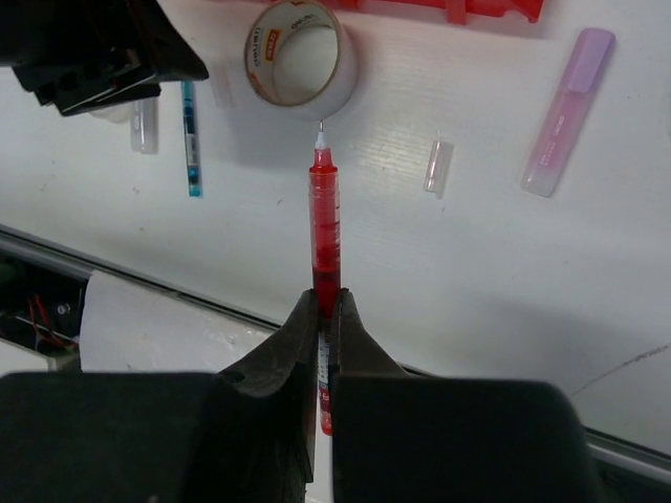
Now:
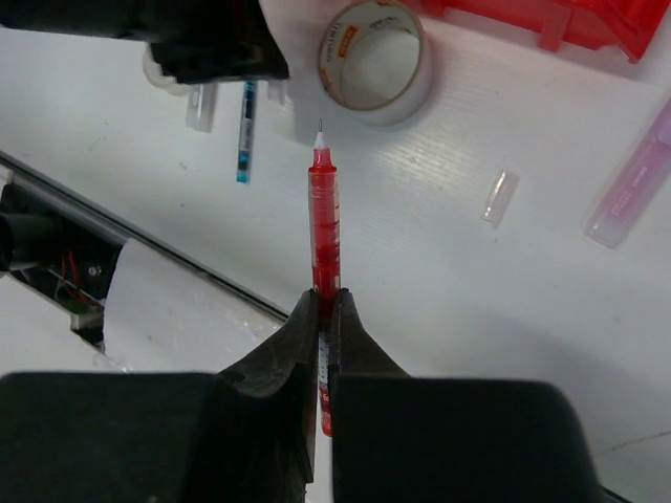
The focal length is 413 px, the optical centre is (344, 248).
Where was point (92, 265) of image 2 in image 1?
[60, 304]
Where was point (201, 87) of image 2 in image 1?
[142, 110]
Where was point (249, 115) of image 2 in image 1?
[191, 131]
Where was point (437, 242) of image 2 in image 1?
[389, 220]
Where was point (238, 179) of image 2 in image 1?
[191, 194]
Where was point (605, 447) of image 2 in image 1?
[577, 386]
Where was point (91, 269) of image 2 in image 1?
[60, 308]
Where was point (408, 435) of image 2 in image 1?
on the gripper
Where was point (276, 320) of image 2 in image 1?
[251, 325]
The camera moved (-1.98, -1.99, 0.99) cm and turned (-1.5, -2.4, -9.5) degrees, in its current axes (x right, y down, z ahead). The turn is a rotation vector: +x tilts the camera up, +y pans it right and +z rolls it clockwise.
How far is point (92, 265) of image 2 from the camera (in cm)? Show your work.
In image 1: (60, 304)
Lens distortion: small
Corrected for the turn = (60, 304) rotated by (1.5, 2.4, 9.5) degrees = (81, 247)
Shift in y = 247 - 265 = -18 px
Pixels from centre = 247 - 248 = -1 px
Depth = (focal length × move down - pixels from centre × move ahead) / shift = (413 × (-1.99) - (-1) × 0.99) / (-18) = (-821.87 - (-0.99)) / (-18) = -820.88 / (-18) = 45.6 cm
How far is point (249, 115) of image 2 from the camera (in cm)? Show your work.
In image 1: (191, 131)
Lens distortion: small
Corrected for the turn = (191, 131) rotated by (1.5, 2.4, 9.5) degrees = (231, 99)
Shift in x = 231 - 249 = -18 px
Pixels from centre = 231 - 344 = -113 px
Depth = (focal length × move right - pixels from centre × move ahead) / shift = (413 × (-1.98) - (-113) × 0.99) / (-18) = (-817.74 - (-111.87)) / (-18) = -705.87 / (-18) = 39.2 cm
